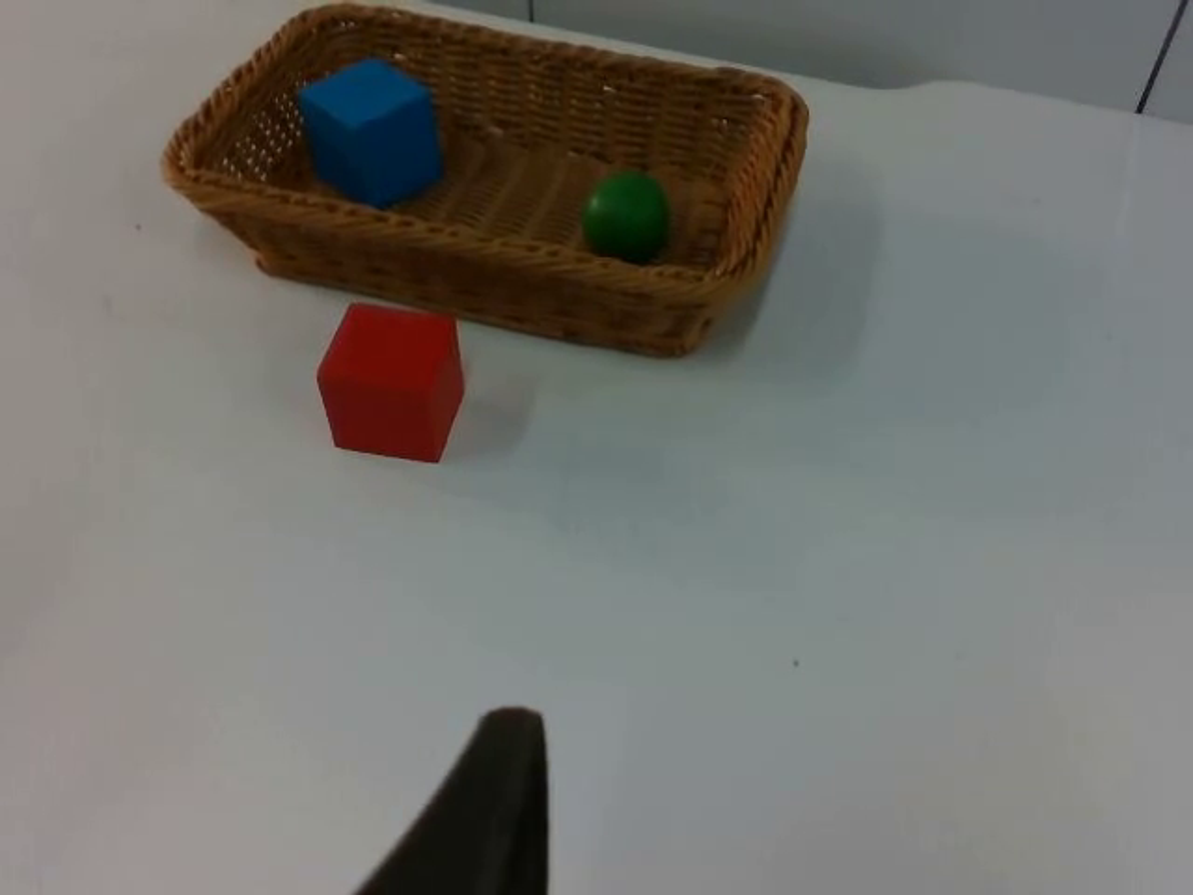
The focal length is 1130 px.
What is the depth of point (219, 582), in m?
0.472
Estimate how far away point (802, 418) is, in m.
0.540
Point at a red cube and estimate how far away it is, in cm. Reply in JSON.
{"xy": [394, 383], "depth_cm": 48.0}
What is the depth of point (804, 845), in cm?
40.5
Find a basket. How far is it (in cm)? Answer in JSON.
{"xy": [487, 282], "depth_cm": 54.0}
